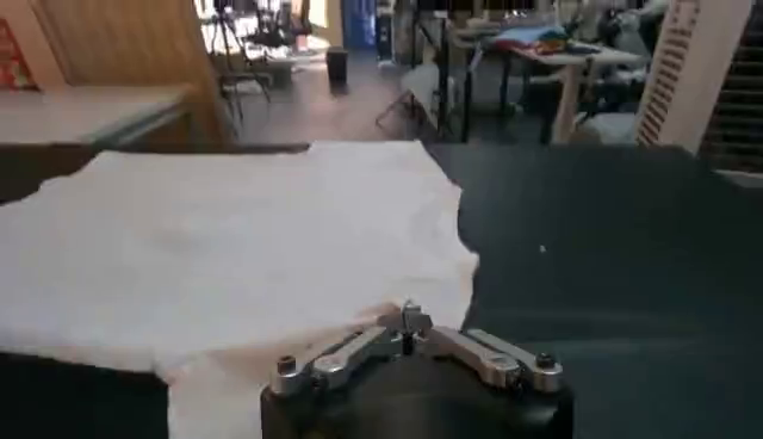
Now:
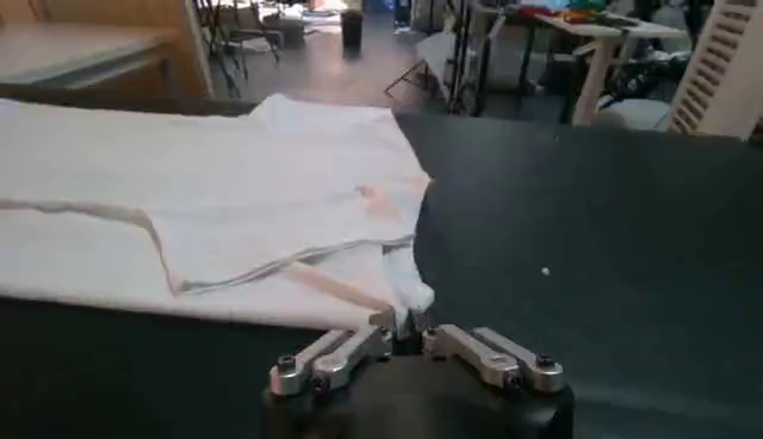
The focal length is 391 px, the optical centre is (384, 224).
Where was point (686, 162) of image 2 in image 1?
[639, 169]
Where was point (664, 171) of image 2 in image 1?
[623, 177]
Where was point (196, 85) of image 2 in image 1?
[217, 133]
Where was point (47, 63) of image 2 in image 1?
[100, 125]
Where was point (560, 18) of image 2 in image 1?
[533, 50]
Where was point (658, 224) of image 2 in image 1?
[619, 216]
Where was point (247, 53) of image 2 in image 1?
[241, 96]
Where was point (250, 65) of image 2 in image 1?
[245, 107]
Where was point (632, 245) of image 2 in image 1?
[600, 231]
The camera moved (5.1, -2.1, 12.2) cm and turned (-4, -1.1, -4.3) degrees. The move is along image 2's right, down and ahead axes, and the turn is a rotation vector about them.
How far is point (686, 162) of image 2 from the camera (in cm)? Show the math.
Match in image 1: (639, 169)
Lens distortion: small
Without the rotation = (639, 169) rotated by (4, 1.1, 4.3) degrees = (657, 160)
Parallax in x = 657 - 686 = -29 px
Pixels from centre = 657 - 384 = 273 px
Depth = (focal length * move right - pixels from centre * move ahead) / parallax = (391 * 5.1 - 273 * 12.2) / (-29) = (1994.1 - 3330.6) / (-29) = -1336.5 / (-29) = 46.1 cm
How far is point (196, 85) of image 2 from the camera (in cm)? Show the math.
Match in image 1: (217, 133)
Lens distortion: small
Without the rotation = (217, 133) rotated by (4, 1.1, 4.3) degrees = (231, 92)
Parallax in x = 231 - 196 = 35 px
Pixels from centre = 231 - 384 = -153 px
Depth = (focal length * move right - pixels from centre * move ahead) / parallax = (391 * 5.1 - (-153) * 12.2) / 35 = (1994.1 - (-1866.6)) / 35 = 3860.7 / 35 = 110.3 cm
